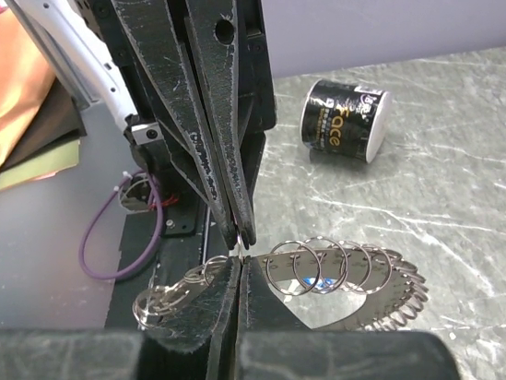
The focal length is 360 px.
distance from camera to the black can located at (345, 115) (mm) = 486
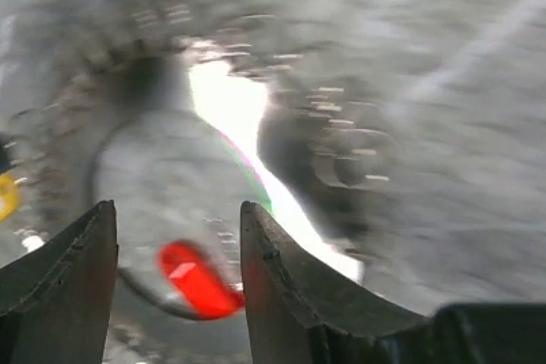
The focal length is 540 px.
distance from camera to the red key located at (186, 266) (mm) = 215
